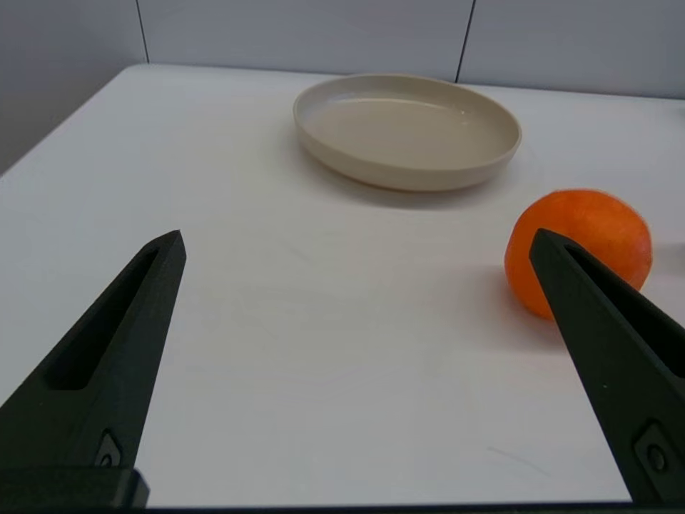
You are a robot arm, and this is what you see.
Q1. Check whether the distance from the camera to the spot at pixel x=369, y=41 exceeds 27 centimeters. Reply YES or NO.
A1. YES

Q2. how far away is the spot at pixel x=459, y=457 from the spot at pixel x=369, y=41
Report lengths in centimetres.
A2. 50.5 centimeters

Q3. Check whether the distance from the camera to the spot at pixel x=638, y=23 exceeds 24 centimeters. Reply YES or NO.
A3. YES

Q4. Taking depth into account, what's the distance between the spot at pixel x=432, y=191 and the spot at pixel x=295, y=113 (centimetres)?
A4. 14.4 centimeters

